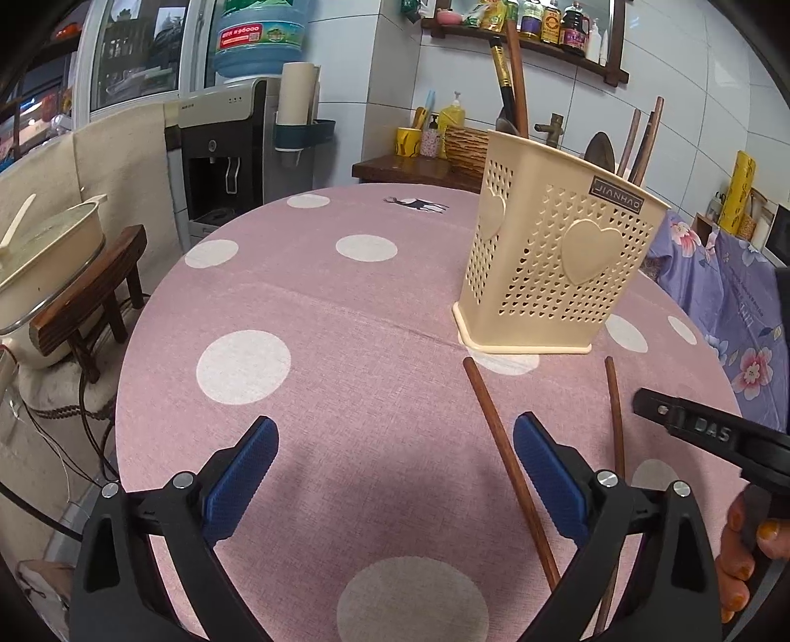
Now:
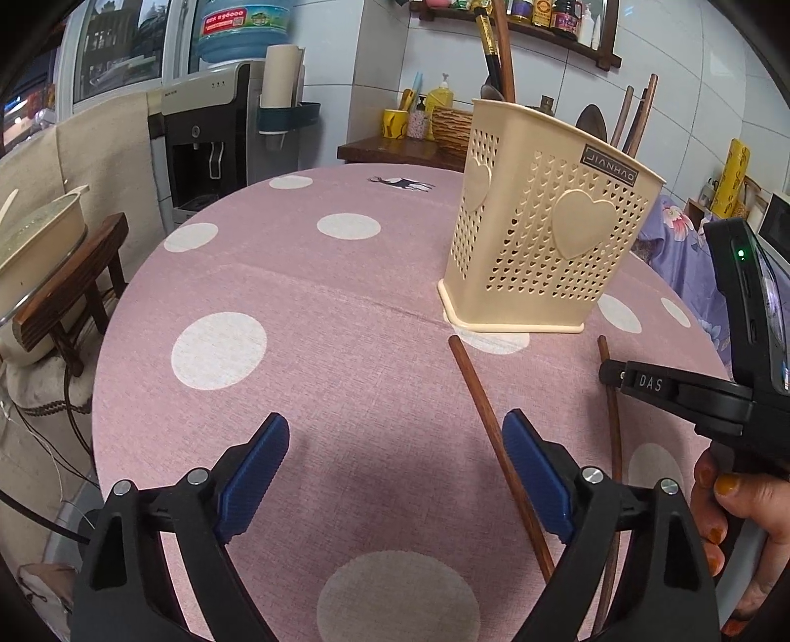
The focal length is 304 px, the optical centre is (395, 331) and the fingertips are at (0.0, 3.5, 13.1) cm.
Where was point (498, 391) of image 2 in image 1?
[509, 410]
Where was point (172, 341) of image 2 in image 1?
[197, 355]
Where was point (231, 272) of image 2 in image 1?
[254, 291]
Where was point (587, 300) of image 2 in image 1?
[594, 322]
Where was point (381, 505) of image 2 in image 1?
[399, 514]
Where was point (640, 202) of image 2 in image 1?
[646, 228]
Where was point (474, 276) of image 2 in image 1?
[488, 302]
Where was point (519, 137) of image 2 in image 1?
[532, 170]
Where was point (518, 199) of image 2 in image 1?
[530, 229]
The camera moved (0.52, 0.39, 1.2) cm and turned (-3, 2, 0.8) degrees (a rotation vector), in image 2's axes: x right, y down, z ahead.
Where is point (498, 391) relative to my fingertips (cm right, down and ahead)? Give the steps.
In image 1: (509, 410)
Lens distortion: small
Without the rotation = (509, 410) rotated by (3, -2, -0.8) degrees = (497, 391)
Parallax in x = 497 - 498 = -1 px, too small to triangulate
Depth ≈ 18.0 cm
Right of the camera ≈ 6.4 cm
Down from the camera ≈ 3.7 cm
From the fingertips = (right, down, depth) - fingertips = (6.4, 3.7, 18.0) - (0.0, 3.5, 13.1) = (6.4, 0.2, 4.9) cm
Between the fingers? no
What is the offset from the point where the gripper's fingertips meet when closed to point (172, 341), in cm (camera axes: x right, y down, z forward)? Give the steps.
In image 1: (197, 355)
Lens distortion: too large to triangulate
Depth ≈ 17.0 cm
Right of the camera ≈ -15.6 cm
Down from the camera ≈ 0.7 cm
From the fingertips = (right, down, depth) - fingertips = (-15.6, 0.7, 17.0) - (0.0, 3.5, 13.1) = (-15.6, -2.8, 3.9) cm
Between the fingers? no
